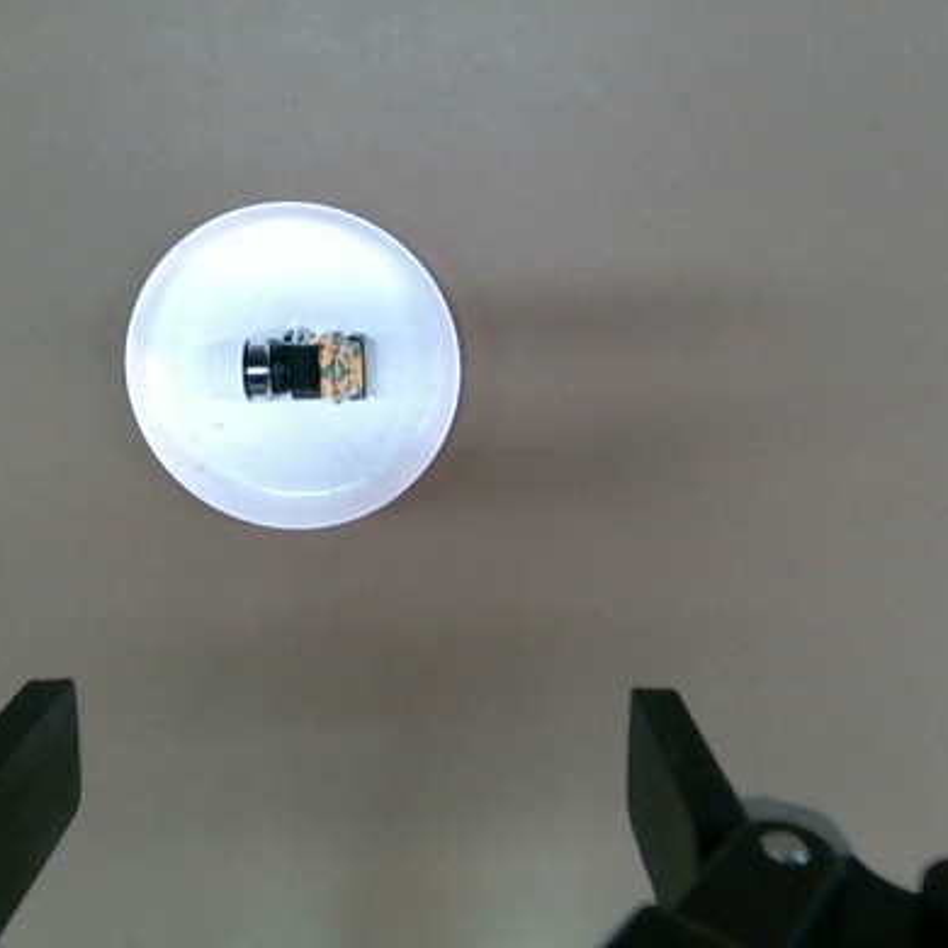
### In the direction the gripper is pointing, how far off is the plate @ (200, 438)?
379 mm.

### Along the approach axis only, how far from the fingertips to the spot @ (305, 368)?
347 mm.

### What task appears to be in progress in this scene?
Possibly picking up a small component.

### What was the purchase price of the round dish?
The photo cannot show its price.

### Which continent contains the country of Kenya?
Africa.

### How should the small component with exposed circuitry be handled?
It should be gripped gently by its solid casing, avoiding pressure on the exposed circuitry.

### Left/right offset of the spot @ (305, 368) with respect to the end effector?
Left by 50 mm.

